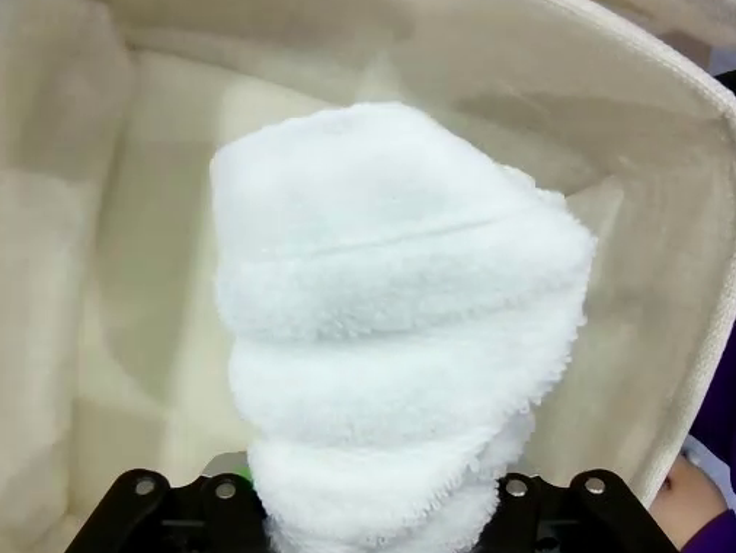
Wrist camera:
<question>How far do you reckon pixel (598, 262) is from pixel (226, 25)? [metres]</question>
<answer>0.163 meters.</answer>
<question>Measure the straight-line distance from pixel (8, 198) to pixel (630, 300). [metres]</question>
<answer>0.214 meters.</answer>
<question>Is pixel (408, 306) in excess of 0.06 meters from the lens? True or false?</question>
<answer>True.</answer>
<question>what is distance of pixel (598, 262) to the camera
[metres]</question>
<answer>0.193 meters.</answer>
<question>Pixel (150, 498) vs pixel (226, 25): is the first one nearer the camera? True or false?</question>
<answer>True.</answer>
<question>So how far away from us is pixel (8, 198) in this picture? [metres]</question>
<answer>0.142 meters.</answer>
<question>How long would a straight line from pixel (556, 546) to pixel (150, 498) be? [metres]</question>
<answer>0.087 meters.</answer>
